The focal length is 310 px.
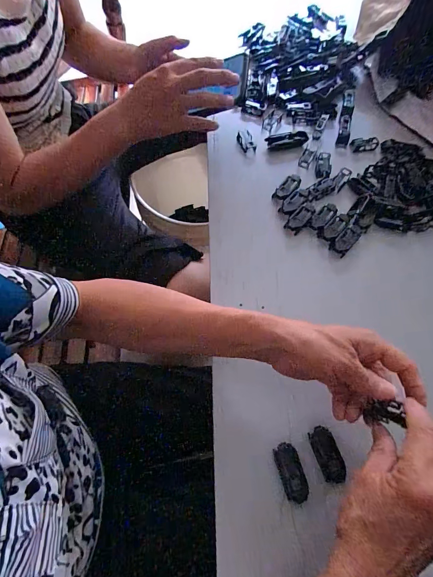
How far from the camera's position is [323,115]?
1.650ft

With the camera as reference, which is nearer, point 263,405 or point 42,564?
point 42,564

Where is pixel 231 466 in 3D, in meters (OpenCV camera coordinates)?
(0.016, 0.196, 0.343)

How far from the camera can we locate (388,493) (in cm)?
21.7

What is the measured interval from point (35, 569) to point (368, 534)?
0.229m

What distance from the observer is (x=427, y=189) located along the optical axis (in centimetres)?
45.6

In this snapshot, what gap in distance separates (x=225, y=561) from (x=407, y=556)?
0.169 metres

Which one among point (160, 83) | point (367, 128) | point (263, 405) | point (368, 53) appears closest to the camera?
point (263, 405)

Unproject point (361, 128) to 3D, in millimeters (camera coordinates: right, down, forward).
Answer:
(236, -260, 507)

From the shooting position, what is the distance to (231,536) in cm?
30.7

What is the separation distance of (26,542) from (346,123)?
2.072 feet

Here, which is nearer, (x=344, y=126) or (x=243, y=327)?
(x=243, y=327)

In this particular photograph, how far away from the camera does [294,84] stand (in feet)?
1.782

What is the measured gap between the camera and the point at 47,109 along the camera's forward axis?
1.674 ft

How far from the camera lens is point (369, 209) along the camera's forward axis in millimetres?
434

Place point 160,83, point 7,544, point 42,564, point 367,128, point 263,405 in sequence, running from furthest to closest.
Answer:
point 367,128
point 160,83
point 263,405
point 42,564
point 7,544

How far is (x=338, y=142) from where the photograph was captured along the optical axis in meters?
0.497

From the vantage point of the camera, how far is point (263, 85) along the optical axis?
0.538 m

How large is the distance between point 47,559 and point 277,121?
0.603 metres

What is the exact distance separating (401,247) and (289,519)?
355 millimetres

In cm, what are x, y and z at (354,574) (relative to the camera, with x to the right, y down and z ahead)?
(9.4, 19.5, 21.2)

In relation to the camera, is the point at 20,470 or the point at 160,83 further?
the point at 160,83

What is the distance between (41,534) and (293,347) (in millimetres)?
236
